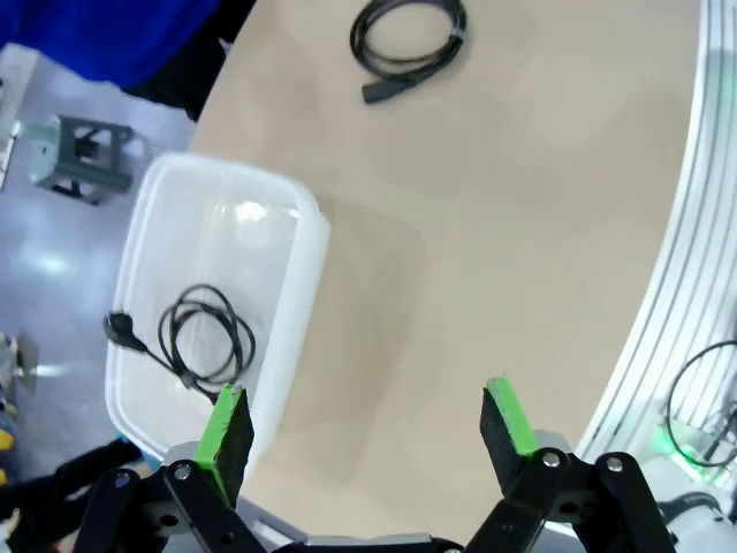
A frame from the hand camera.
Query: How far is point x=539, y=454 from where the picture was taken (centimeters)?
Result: 9.7cm from the camera.
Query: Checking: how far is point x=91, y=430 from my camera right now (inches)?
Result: Its depth is about 71.3in.
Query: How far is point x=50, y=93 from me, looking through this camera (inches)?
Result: 76.3in from the camera.
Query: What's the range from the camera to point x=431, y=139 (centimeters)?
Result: About 43.9cm.
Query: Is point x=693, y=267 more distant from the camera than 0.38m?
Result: Yes
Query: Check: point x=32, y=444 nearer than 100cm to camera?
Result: No
